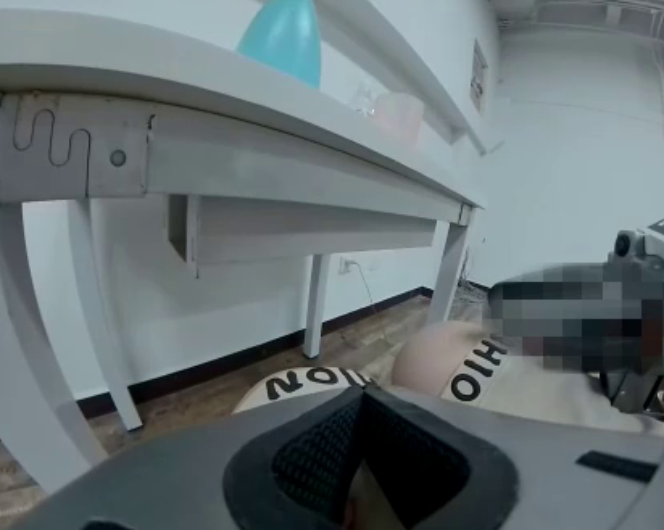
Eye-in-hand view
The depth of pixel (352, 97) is 0.950 meters.
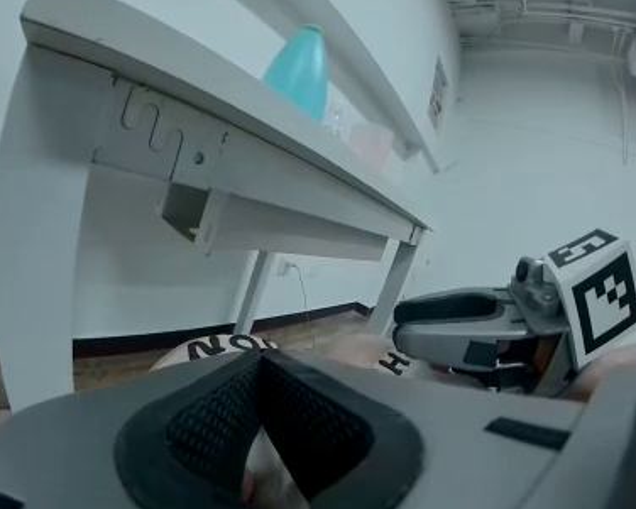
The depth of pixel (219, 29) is 0.591 meters.
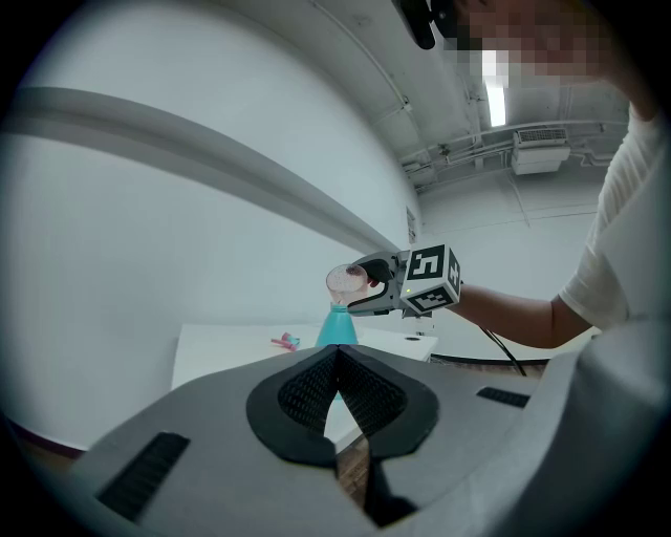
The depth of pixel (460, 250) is 2.277 meters.
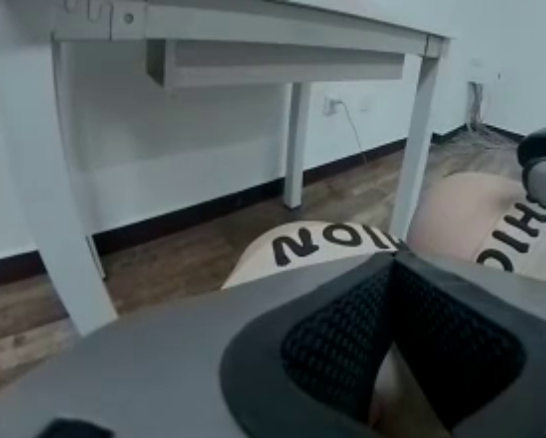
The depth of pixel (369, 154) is 1.659 meters.
